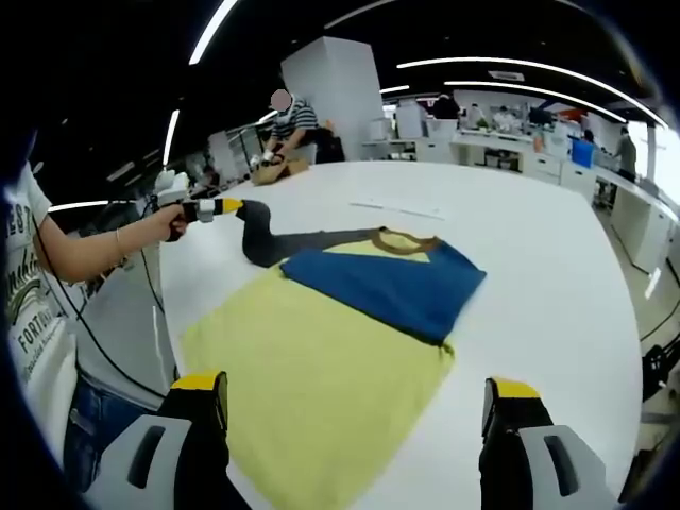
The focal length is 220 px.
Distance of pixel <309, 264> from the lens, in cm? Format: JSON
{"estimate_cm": 39.3}
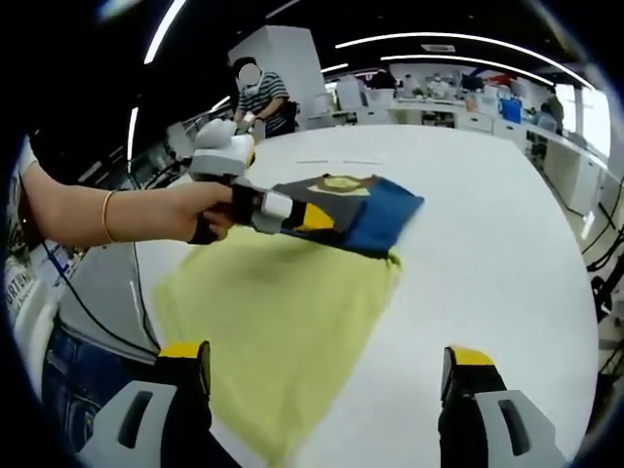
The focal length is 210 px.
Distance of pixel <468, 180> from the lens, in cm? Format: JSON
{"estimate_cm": 32.7}
